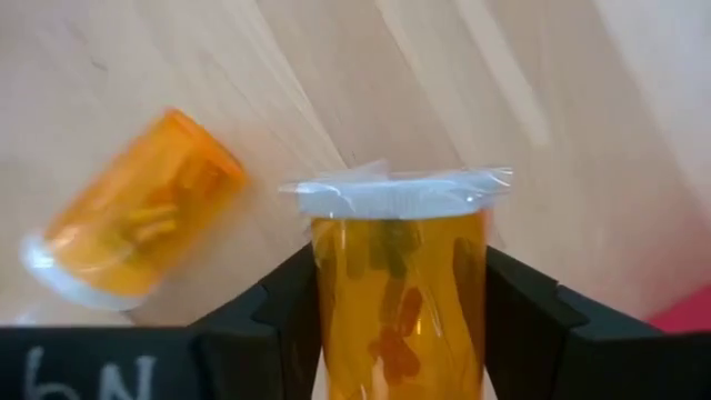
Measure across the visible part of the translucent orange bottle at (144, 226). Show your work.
Physical size ~ 4.1 cm
Endpoints: (96, 178), (177, 259)
Size in the image = sqrt((177 - 96)**2 + (259 - 178)**2) = 115 px
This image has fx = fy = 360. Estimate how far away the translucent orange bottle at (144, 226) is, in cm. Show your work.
Depth = focal length * physical size / size in the image = 360 * 4.1 / 115 = 12.8 cm
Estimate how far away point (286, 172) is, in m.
0.161
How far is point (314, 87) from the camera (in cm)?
16.2
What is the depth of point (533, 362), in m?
0.066
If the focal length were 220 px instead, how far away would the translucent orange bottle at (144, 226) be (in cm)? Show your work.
Depth = focal length * physical size / size in the image = 220 * 4.1 / 115 = 7.8 cm
